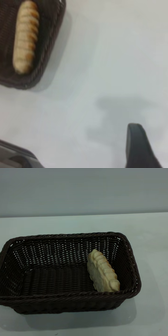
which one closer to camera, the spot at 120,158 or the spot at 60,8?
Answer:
spot at 60,8
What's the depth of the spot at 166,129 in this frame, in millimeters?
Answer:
458
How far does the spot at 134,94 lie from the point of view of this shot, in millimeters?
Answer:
465
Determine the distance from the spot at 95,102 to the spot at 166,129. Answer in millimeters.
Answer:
162
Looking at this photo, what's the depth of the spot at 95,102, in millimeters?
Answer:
465
